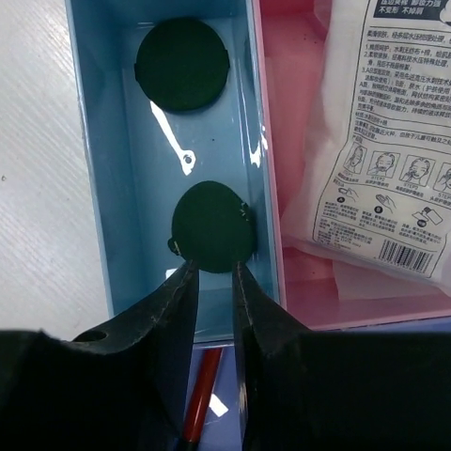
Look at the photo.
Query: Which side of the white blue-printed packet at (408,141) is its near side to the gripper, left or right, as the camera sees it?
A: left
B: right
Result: A
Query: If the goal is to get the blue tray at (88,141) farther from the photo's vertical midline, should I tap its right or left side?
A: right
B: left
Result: A
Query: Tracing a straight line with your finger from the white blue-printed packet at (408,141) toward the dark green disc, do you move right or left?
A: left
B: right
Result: A
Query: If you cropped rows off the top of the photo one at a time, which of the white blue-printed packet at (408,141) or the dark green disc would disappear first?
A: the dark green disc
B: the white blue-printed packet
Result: B
